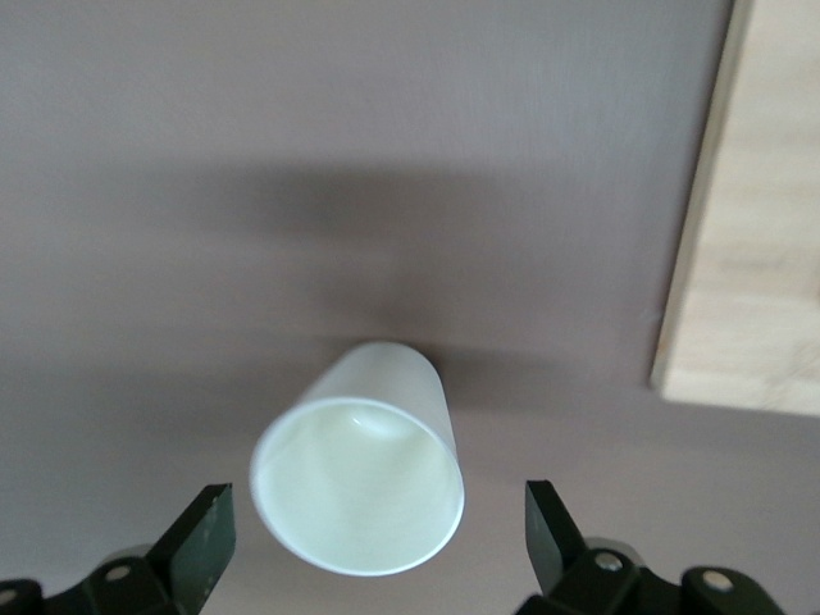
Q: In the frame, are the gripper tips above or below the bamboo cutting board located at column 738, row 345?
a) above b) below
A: b
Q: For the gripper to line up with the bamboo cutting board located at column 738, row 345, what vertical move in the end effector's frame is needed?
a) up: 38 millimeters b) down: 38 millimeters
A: a
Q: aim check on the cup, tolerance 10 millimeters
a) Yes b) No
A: b
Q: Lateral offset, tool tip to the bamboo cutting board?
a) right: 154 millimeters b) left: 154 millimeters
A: a
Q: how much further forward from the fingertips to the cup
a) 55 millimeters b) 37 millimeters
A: a
